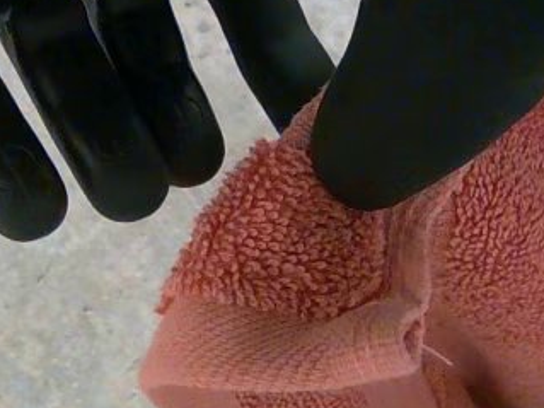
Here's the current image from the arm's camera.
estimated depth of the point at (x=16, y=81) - 61.8 centimeters
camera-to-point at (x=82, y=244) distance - 61.4 centimeters
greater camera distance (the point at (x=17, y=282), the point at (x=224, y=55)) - the point at (x=224, y=55)
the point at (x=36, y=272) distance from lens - 59.7 centimeters
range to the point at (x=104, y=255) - 61.9 centimeters
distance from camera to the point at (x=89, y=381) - 59.8 centimeters
